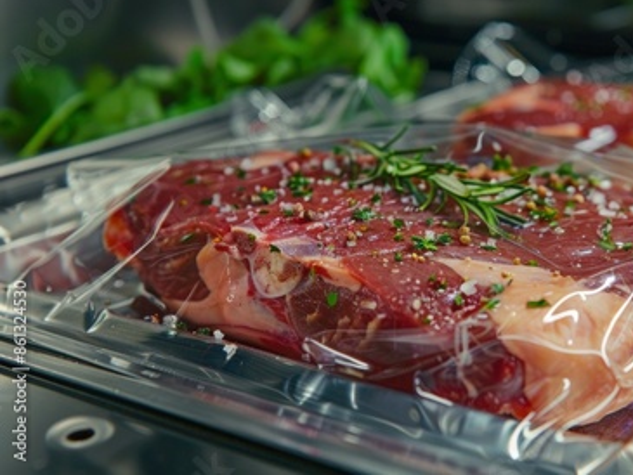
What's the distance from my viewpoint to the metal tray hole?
The metal tray hole sits about 15.4 in away.
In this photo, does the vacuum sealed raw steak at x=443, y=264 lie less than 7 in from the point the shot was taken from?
no
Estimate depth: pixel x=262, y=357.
Its depth is about 16.1 in.
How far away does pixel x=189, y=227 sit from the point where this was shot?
Estimated at 17.6 in.
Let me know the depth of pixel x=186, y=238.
Approximately 17.5 in.
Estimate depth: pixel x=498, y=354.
Somewhere near 15.3 in.
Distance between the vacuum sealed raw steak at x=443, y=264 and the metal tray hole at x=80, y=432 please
Around 4.4 in.
